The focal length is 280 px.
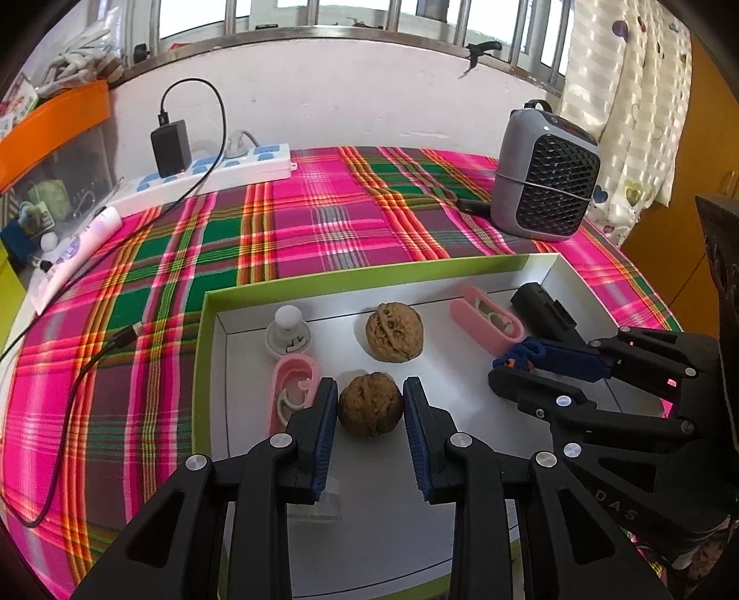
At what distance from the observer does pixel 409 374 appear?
14.6 centimetres

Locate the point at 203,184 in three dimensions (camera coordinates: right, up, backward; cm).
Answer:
(-19.1, 14.9, -26.3)

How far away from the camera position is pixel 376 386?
4.46 inches

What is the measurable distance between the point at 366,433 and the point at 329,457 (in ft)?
0.10

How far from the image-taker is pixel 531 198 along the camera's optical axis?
0.21 m

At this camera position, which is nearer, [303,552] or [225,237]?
[303,552]

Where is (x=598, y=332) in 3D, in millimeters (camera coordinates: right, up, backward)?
(162, -13, -153)

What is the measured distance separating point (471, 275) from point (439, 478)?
132mm

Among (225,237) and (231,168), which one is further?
(231,168)

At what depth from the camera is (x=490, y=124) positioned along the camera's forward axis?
1.554ft

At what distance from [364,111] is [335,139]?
0.247ft

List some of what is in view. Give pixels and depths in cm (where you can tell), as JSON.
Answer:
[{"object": "grey fan heater", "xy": [545, 185], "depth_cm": 20.1}, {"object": "black block", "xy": [545, 312], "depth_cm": 16.0}, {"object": "cable", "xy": [122, 337]}, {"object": "white power strip", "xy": [203, 173], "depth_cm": 25.6}, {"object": "small white bulb", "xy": [289, 323], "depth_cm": 12.5}, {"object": "brown walnut", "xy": [370, 405], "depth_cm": 10.9}]

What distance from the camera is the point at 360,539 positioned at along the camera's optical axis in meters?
0.09

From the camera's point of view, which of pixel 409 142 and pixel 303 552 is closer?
pixel 303 552

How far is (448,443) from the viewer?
0.249 feet

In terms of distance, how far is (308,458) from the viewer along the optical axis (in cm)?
7.3

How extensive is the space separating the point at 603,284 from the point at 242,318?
33.4cm

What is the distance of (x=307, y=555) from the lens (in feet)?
0.27
